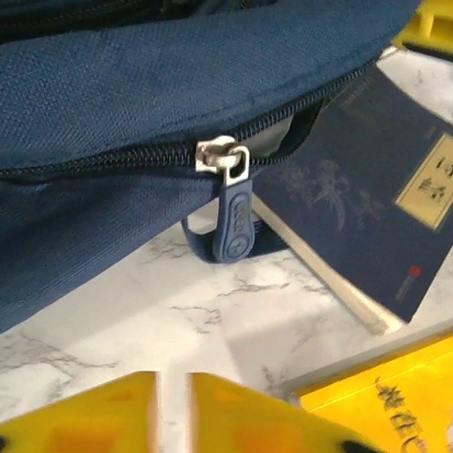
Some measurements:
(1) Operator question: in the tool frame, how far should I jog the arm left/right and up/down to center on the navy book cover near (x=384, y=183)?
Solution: right: 5.5 inches; down: 0.9 inches
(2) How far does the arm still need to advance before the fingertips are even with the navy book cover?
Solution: 8.2 inches
